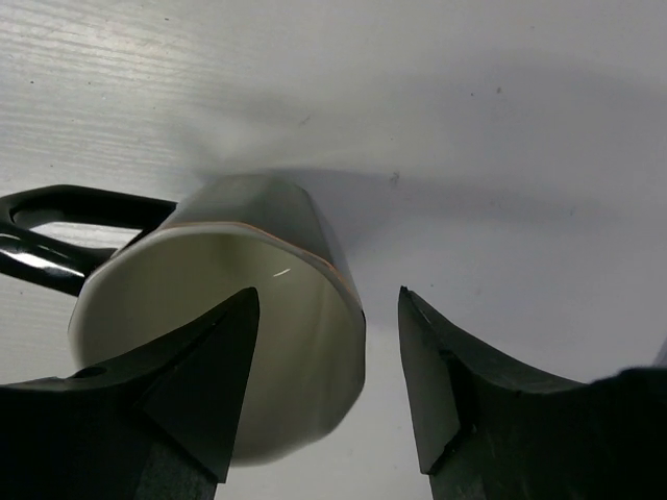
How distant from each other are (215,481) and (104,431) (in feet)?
0.184

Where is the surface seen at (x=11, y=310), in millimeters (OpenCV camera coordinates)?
(-183, 35, 225)

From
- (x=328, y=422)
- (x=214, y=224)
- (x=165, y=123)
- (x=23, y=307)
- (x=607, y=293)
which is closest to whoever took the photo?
(x=214, y=224)

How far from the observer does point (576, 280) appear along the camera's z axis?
253 millimetres

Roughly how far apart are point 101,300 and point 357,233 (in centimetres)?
14.1

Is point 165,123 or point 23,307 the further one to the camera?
point 23,307

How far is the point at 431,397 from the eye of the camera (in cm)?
9.2

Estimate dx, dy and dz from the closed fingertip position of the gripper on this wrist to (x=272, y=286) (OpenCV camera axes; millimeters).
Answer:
(-32, 3, 72)

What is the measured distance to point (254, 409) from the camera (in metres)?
0.139

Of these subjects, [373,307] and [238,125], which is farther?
[373,307]

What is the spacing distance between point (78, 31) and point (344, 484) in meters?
0.320

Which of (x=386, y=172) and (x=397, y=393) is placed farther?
(x=397, y=393)

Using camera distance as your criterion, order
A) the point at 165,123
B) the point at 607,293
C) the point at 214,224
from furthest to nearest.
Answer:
the point at 607,293
the point at 165,123
the point at 214,224

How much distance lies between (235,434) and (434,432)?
59 mm

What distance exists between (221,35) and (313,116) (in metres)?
0.054

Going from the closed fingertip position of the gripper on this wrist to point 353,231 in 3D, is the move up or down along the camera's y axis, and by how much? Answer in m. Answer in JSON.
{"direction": "up", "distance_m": 0.027}

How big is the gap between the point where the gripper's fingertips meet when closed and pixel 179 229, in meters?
0.064

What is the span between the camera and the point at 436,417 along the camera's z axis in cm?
8.9

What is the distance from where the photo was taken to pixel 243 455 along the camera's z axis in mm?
130

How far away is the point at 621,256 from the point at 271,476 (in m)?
0.276

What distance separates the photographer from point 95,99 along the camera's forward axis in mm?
189

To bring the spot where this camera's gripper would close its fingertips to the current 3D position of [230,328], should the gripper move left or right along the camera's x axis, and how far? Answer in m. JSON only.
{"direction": "left", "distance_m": 0.026}

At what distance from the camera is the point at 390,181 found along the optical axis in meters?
0.218

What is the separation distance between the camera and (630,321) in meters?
0.270

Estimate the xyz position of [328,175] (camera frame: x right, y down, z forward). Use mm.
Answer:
(-7, -38, 213)

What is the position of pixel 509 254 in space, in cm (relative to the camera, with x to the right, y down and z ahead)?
(9.9, 0.4, 24.1)

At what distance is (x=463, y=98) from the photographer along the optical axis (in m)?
0.205
